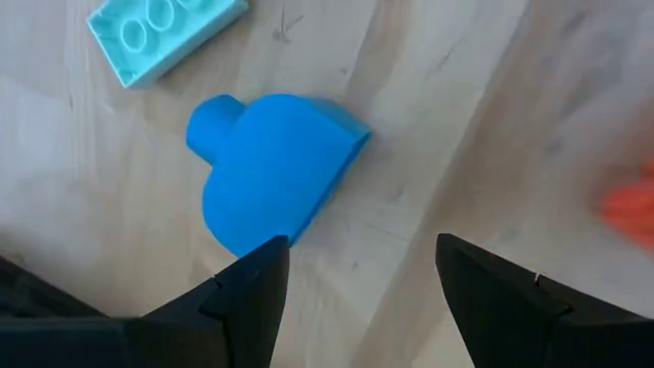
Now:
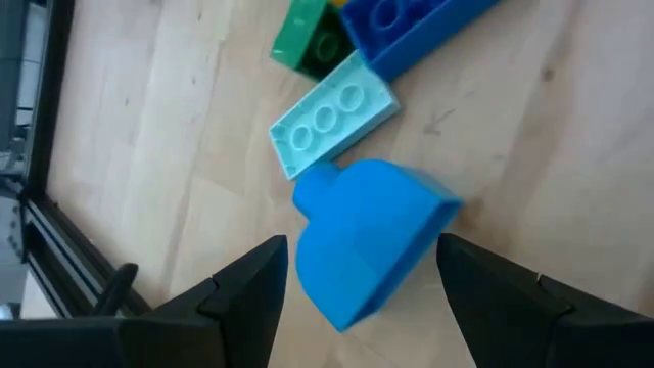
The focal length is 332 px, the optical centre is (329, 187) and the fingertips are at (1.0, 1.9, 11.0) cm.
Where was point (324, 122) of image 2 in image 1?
[161, 16]
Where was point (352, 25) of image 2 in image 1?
out of view
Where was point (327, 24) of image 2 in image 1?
out of view
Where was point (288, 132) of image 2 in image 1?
[116, 26]
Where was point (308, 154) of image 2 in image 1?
[146, 57]
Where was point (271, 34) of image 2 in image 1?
out of view
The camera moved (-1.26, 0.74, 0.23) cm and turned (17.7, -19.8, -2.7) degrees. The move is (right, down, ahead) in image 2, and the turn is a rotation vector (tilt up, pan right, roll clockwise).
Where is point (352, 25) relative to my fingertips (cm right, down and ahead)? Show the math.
Match in image 1: out of view, so can't triangulate
Estimated depth ≈ 14.4 cm
Right of the camera = (x − centre x) × depth ÷ focal length = (352 − 329) × 14.4 ÷ 332 = 1.0 cm
Down from the camera = (y − centre y) × depth ÷ focal length = (25 − 187) × 14.4 ÷ 332 = -7.0 cm
From the fingertips = (right, down, depth) − fingertips = (1.0, -7.0, 14.4) − (1.0, 1.9, 11.0) = (0.0, -8.9, 3.4) cm
Between the fingers? no
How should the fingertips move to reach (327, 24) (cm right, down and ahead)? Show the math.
Match in image 1: out of view, so can't triangulate
Estimated depth ≈ 15.1 cm
Right of the camera = (x − centre x) × depth ÷ focal length = (327 − 329) × 15.1 ÷ 332 = -0.1 cm
Down from the camera = (y − centre y) × depth ÷ focal length = (24 − 187) × 15.1 ÷ 332 = -7.4 cm
From the fingertips = (right, down, depth) − fingertips = (-0.1, -7.4, 15.1) − (1.0, 1.9, 11.0) = (-1.1, -9.3, 4.1) cm
Between the fingers? no
